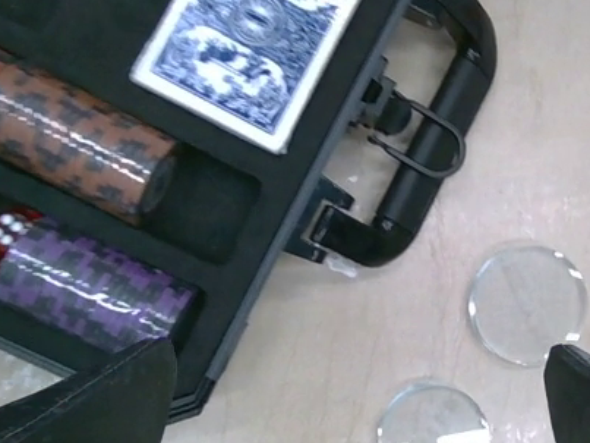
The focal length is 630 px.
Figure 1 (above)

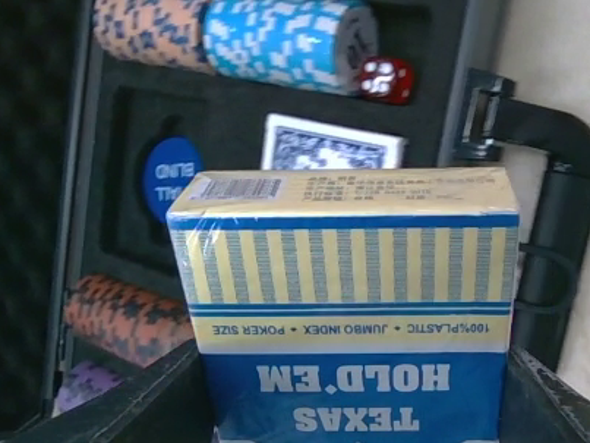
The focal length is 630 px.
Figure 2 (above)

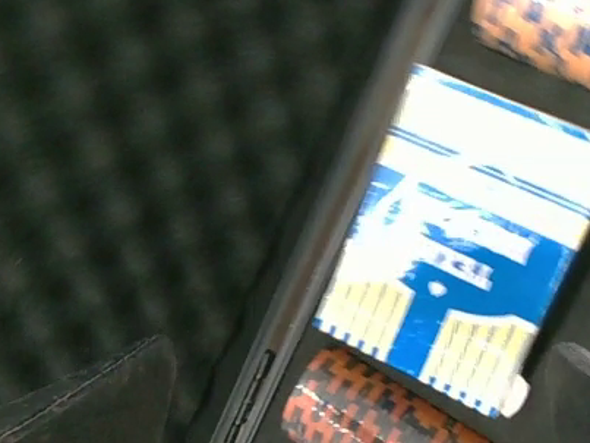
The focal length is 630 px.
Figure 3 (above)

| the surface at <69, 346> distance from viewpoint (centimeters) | 24 |
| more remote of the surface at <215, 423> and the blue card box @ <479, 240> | surface at <215, 423> |
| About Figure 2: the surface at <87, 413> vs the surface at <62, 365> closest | surface at <87, 413> |
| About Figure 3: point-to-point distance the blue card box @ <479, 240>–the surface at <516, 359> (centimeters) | 4 |
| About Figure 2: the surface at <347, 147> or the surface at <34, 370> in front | surface at <347, 147> |
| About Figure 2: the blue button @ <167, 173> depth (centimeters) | 36 |
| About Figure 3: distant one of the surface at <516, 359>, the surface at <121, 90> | surface at <121, 90> |
